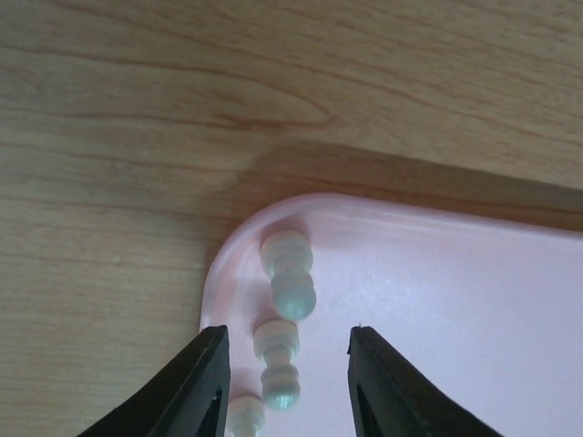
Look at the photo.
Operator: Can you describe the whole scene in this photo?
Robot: A pale pinkish tray with a rounded corner rests on a wood-grain surface. Small, pale, rounded objects lie in a line near its left edge, and the two dark jaws of a gripper reach in from the bottom.
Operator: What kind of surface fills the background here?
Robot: A wood-grain surface
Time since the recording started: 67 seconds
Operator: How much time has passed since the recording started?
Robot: 67 seconds have passed since the recording started.
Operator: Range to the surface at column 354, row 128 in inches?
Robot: The camera is 3.9 inches from the surface at column 354, row 128.
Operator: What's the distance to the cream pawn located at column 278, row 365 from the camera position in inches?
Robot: That's 4.3 inches.
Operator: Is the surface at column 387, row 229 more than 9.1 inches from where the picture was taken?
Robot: no
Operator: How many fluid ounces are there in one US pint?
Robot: There are 16 US fluid ounces in one US pint.
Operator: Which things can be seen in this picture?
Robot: Pale tray, small whitish rounded objects, dark gripper jaws
